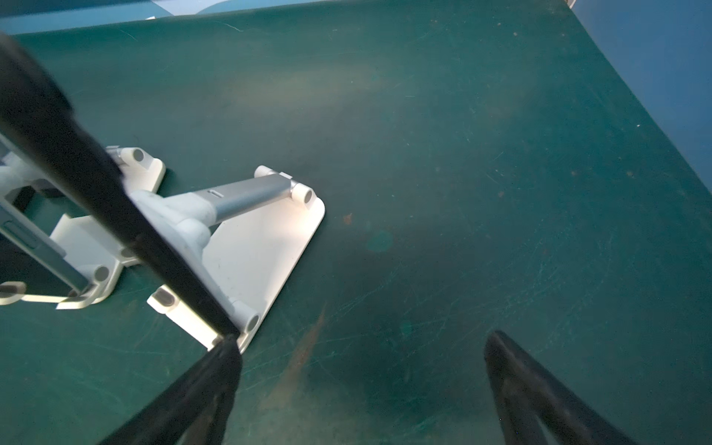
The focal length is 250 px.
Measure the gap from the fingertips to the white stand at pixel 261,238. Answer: 4.6 inches.
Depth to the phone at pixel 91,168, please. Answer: 2.7 inches.
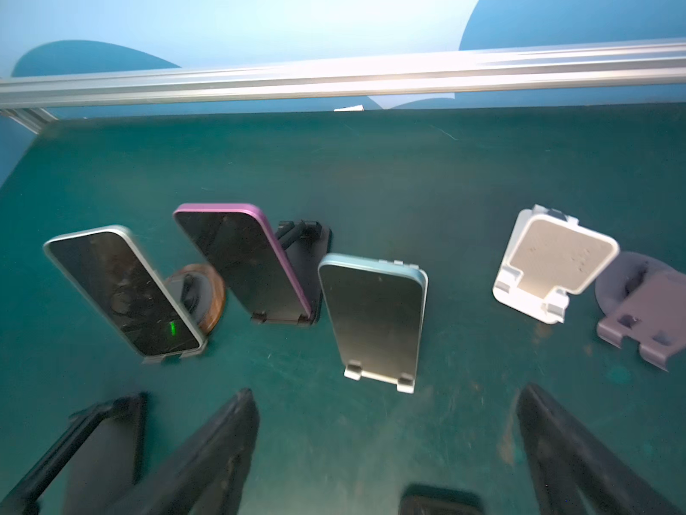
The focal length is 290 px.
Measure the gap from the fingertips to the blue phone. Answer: 4.2 inches.
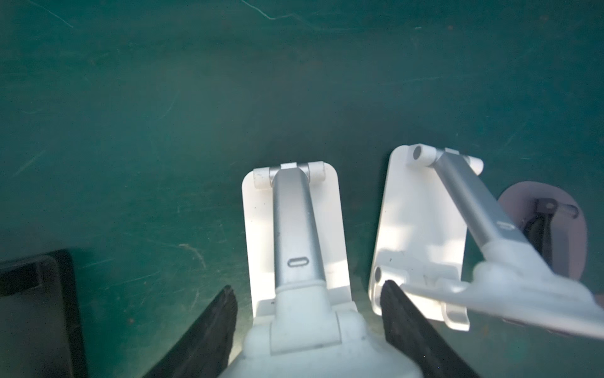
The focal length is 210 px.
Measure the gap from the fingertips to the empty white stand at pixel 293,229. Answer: 1.3 inches.
